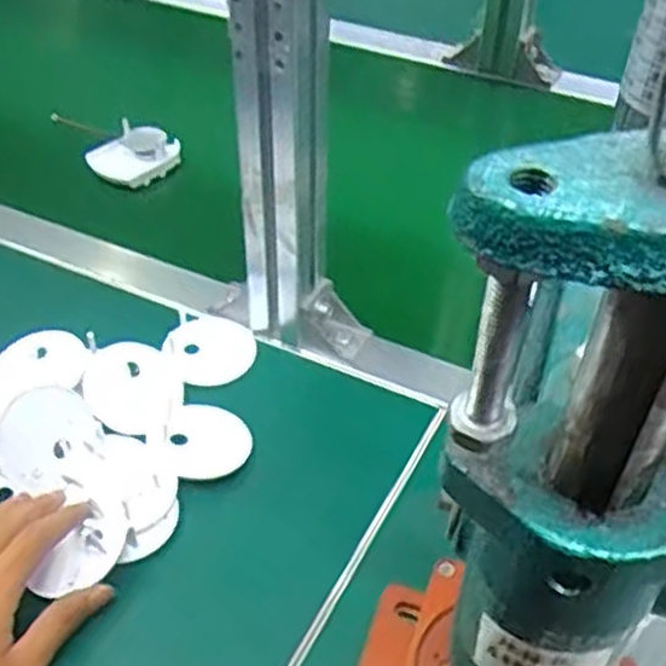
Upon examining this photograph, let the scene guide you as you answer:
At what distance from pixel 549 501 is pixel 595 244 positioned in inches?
2.89

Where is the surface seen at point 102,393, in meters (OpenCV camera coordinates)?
(-0.146, 0.039, 0.538)

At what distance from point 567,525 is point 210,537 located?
332 mm

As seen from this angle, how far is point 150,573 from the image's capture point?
0.457 m

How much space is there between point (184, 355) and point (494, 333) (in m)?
0.441

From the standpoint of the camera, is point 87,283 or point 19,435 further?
point 87,283

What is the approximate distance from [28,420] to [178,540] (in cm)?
10.9

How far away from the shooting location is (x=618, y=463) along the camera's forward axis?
0.175 metres

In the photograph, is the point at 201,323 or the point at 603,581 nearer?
the point at 603,581

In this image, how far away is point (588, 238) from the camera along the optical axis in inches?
5.20

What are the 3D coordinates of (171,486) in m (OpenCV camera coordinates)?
(-0.095, 0.090, 0.495)

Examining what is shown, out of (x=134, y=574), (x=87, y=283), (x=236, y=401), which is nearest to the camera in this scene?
(x=134, y=574)

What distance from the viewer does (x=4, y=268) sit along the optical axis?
738 millimetres

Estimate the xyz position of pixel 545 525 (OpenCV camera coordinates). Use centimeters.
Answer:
(4.5, 4.1, 18.1)

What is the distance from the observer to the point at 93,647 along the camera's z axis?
42.5 centimetres

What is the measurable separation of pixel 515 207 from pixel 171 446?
0.411 meters

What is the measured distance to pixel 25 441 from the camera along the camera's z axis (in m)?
0.482

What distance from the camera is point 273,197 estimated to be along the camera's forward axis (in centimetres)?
51.2

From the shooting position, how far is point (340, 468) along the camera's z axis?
51.0cm

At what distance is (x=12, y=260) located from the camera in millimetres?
741

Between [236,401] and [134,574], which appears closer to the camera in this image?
[134,574]

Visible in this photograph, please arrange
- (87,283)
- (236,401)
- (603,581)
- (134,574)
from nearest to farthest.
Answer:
(603,581), (134,574), (236,401), (87,283)

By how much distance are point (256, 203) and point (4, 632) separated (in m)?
0.275
